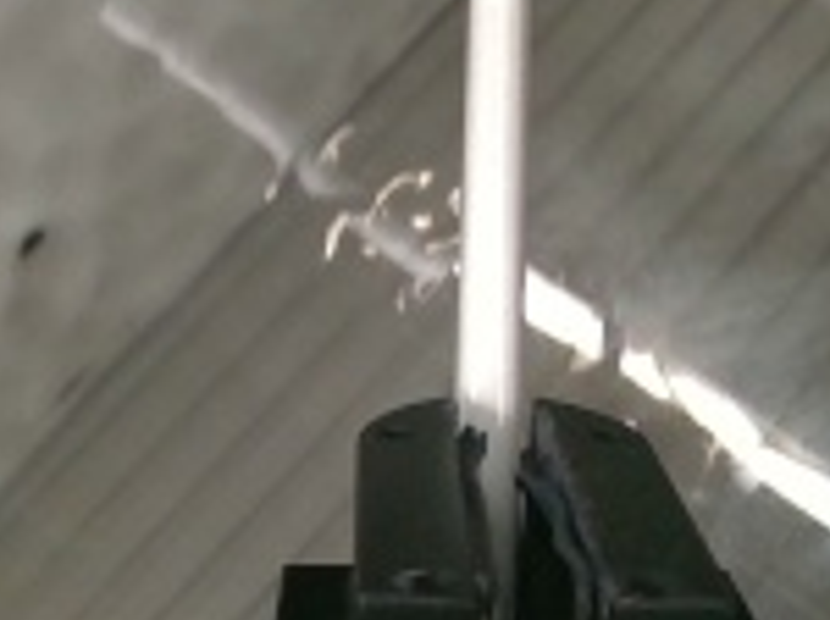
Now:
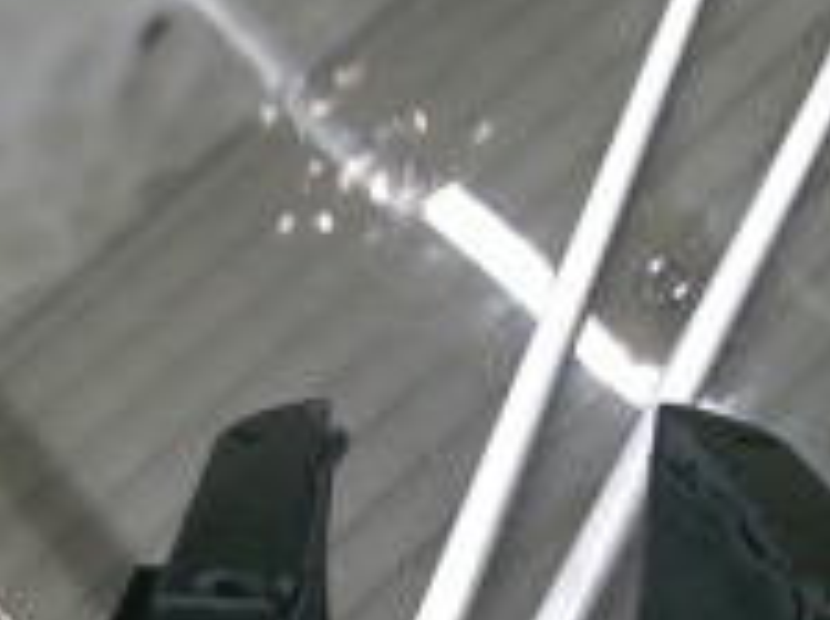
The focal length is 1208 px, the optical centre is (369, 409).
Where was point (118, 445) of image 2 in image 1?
out of view
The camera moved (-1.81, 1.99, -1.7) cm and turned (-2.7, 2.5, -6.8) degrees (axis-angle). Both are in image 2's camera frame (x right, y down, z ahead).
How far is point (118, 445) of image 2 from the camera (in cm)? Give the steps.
Same point in image 1: out of view, so can't triangulate
Depth ≈ 20.1 cm
